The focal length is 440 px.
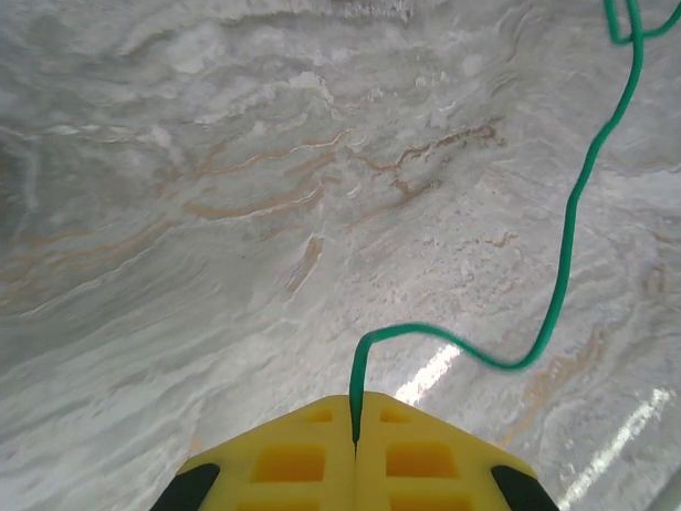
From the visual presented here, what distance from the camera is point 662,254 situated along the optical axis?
21.4 centimetres

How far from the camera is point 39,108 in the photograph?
5.96 inches

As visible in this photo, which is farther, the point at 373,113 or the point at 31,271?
the point at 373,113

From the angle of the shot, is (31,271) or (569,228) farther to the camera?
(569,228)

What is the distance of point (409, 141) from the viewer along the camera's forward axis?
185 mm

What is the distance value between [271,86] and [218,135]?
0.029 m

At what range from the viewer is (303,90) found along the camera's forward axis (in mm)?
175

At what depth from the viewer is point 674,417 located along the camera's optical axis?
21.0 centimetres

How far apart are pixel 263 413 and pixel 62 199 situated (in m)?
0.105

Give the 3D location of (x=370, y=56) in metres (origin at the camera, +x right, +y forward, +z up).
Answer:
(0.013, 0.183, 0.084)

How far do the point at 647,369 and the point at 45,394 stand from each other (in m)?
0.258

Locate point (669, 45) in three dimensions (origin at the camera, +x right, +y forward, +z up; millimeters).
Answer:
(173, 224, 110)

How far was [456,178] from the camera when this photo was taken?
0.619ft

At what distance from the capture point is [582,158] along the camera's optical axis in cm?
20.6

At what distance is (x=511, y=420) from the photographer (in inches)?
7.38

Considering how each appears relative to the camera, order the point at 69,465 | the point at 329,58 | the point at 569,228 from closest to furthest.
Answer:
the point at 69,465
the point at 329,58
the point at 569,228

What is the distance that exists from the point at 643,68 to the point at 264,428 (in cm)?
25.6

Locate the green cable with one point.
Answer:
(563, 270)
